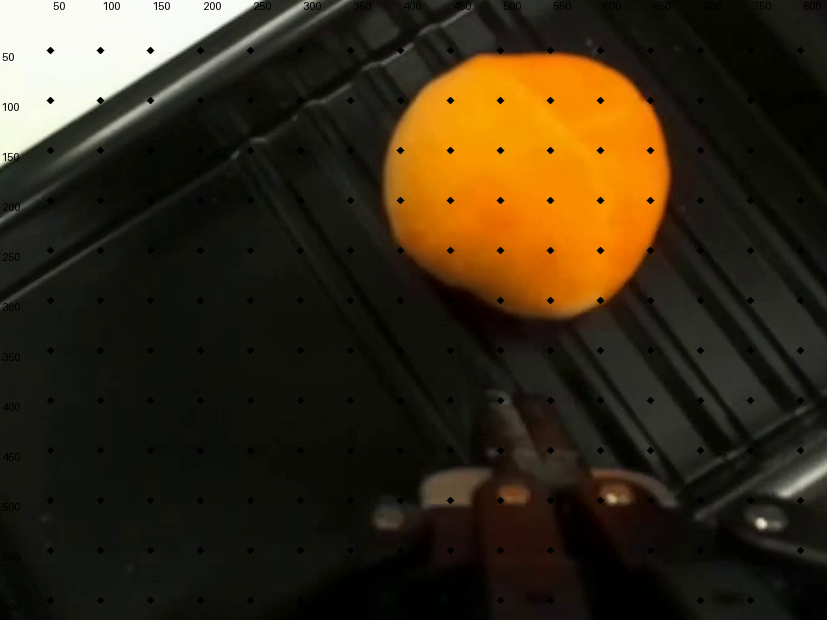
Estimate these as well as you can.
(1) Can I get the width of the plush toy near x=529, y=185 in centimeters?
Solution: 5.7
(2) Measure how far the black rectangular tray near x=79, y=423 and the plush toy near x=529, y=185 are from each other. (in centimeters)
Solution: 11.7
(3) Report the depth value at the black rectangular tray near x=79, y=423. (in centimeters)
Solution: 21.3
